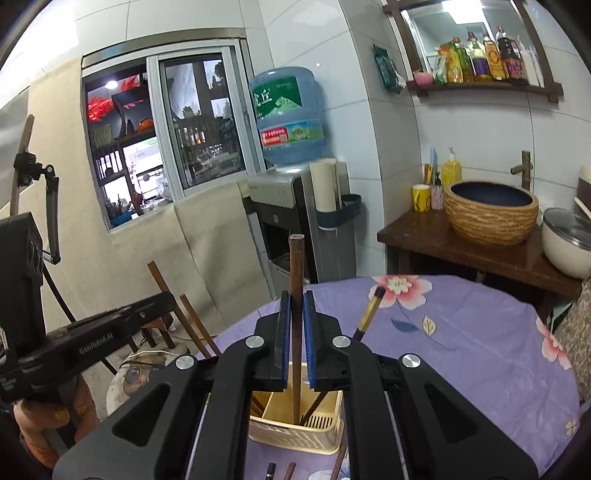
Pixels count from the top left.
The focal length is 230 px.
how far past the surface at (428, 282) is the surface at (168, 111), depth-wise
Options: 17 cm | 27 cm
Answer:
27 cm
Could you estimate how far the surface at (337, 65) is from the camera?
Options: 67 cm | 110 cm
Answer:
67 cm
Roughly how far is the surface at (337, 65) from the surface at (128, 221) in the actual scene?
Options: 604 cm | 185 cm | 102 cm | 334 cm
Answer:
102 cm
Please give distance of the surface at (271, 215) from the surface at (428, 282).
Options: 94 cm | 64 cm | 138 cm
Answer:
64 cm
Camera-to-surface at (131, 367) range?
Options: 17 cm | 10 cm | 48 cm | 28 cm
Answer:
48 cm
